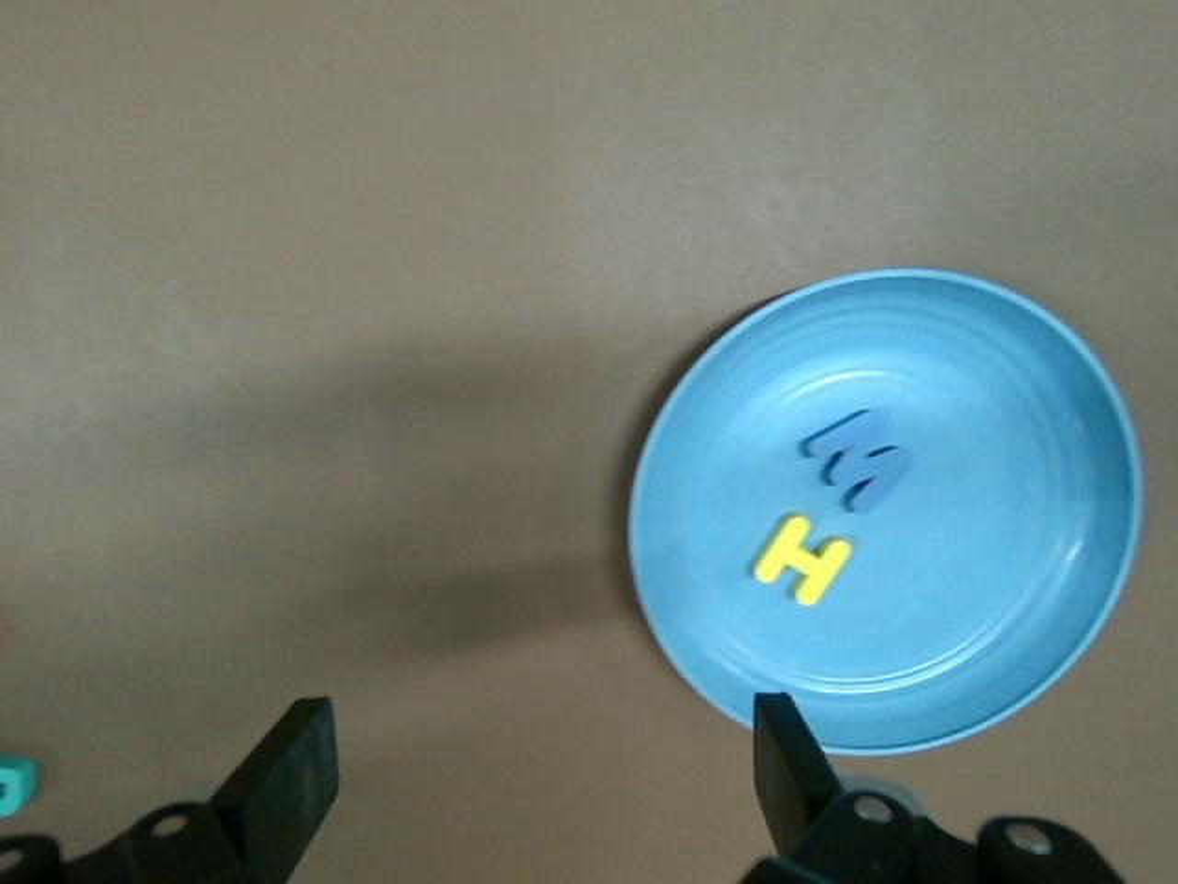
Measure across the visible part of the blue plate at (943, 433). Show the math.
Actual size ≈ 19.5 cm
Edge pixels: (651, 436), (1122, 583)
Size in the image = √((1122 - 651)² + (583 - 436)²) = 493 px
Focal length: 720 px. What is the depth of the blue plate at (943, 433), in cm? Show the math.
Distance = focal length · actual size / size in the image = 720 · 19.5 / 493 = 28.5 cm
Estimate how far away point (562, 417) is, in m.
0.293
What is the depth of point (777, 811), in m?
0.129
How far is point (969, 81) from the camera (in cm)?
26.8
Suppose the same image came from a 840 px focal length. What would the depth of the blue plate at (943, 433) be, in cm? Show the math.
Distance = focal length · actual size / size in the image = 840 · 19.5 / 493 = 33.2 cm
